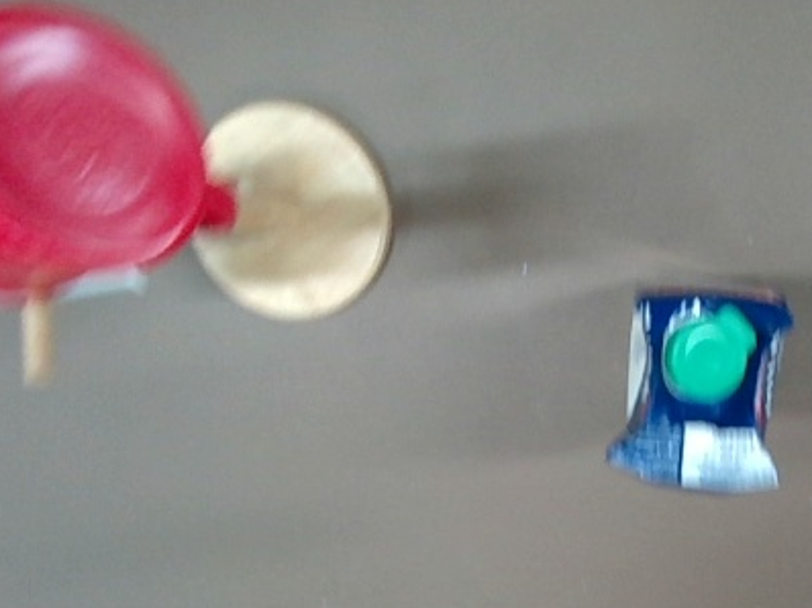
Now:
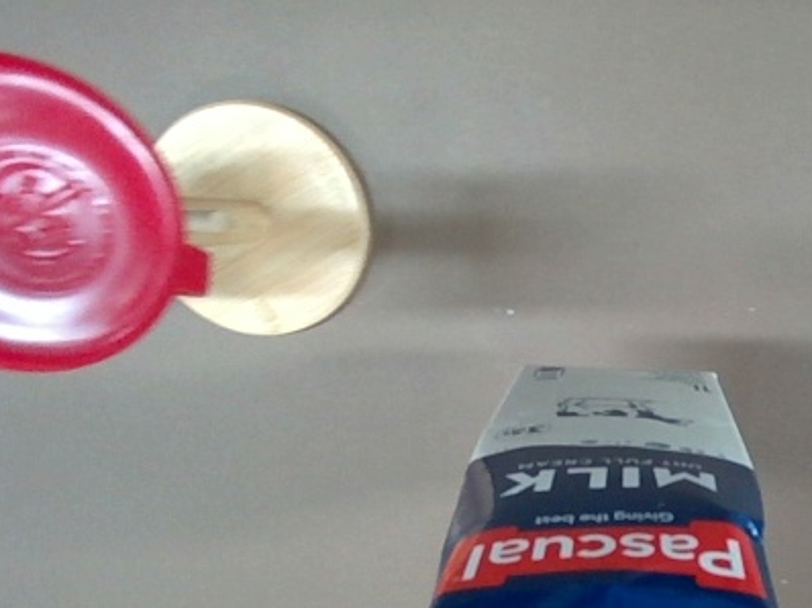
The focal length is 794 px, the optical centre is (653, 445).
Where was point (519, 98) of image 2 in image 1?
[513, 69]
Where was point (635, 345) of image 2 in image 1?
[646, 290]
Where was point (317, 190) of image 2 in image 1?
[338, 177]
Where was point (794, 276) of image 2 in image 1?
[790, 206]
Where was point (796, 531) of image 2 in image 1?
out of view
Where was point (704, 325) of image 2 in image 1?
[709, 263]
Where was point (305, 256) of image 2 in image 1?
[334, 238]
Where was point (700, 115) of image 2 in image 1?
[684, 63]
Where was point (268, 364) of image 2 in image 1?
[311, 344]
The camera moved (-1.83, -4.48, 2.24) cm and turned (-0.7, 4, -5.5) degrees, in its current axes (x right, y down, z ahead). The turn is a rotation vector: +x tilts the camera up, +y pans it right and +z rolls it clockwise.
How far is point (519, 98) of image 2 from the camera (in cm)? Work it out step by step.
Match in image 1: (513, 69)
Lens distortion: small
With the camera's turn undone = (513, 69) rotated by (0.7, -4, 5.5) degrees = (492, 37)
Shift in y = 37 − 98 = -61 px
Pixels from centre = 37 − 445 = -408 px
Depth = (focal length × move down − pixels from centre × move ahead) / shift = (794 × (-4.48) − (-408) × 2.24) / (-61) = (-3557.12 − (-913.92)) / (-61) = -2643.2 / (-61) = 43.3 cm
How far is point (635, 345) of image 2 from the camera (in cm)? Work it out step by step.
Match in image 1: (646, 290)
Lens distortion: small
With the camera's turn undone = (646, 290) rotated by (0.7, -4, 5.5) degrees = (606, 277)
Shift in y = 277 − 345 = -68 px
Pixels from centre = 277 − 445 = -168 px
Depth = (focal length × move down − pixels from centre × move ahead) / shift = (794 × (-4.48) − (-168) × 2.24) / (-68) = (-3557.12 − (-376.32)) / (-68) = -3180.8 / (-68) = 46.8 cm
